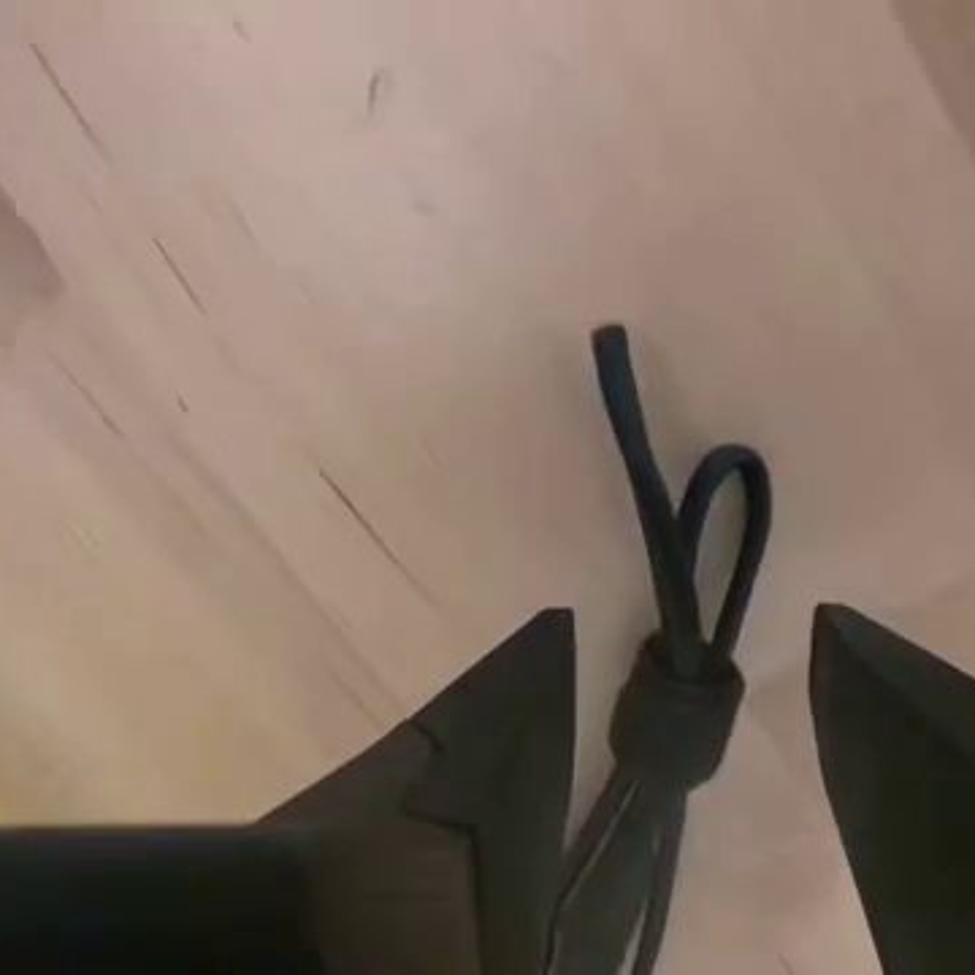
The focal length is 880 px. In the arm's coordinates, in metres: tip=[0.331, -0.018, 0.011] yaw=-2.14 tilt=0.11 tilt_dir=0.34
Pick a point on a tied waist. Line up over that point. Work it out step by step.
Tied waist: at (678, 716)
Spot straight below the gripper: (699, 585)
Error right in the image ~ -0.002 m
Error up in the image ~ -0.020 m
Image right, in the arm's axes = (cos(yaw), sin(yaw)) = (cos(-2.14), sin(-2.14)) = (-0.539, -0.842)
Image up, in the arm's axes = (-sin(yaw), cos(yaw)) = (0.842, -0.539)
Move = error right * image right + error up * image up = -0.002 * (-0.539, -0.842) + (-0.020) * (0.842, -0.539) = (-0.016, 0.012) m
Target = tip + move = (0.331, -0.018) + (-0.016, 0.012) = (0.315, -0.006) m
Distance to move = sqrt((-0.016)**2 + 0.012**2) = 0.02000 m
Lined up before moving (within 0.02 m)? 0.02000 >= 0.02, so no
